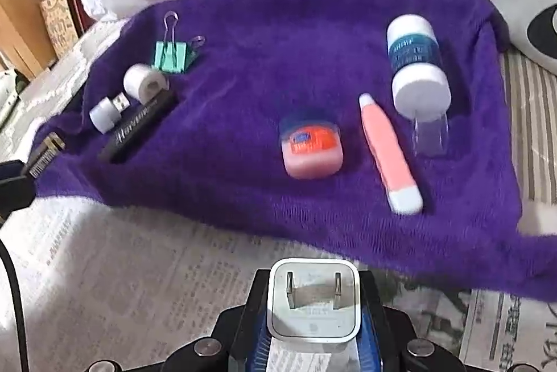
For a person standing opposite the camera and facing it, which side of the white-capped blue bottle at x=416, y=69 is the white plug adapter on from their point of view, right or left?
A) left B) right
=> B
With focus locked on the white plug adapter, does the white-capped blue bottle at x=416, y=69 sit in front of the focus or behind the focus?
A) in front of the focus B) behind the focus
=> B
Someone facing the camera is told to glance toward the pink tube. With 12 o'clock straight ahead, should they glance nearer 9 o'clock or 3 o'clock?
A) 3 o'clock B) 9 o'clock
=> B
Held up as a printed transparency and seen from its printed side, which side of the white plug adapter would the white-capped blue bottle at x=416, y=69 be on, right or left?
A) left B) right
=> B
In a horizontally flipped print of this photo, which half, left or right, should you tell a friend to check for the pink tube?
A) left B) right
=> A
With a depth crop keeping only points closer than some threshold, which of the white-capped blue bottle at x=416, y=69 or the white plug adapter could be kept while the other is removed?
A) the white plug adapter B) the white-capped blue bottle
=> A
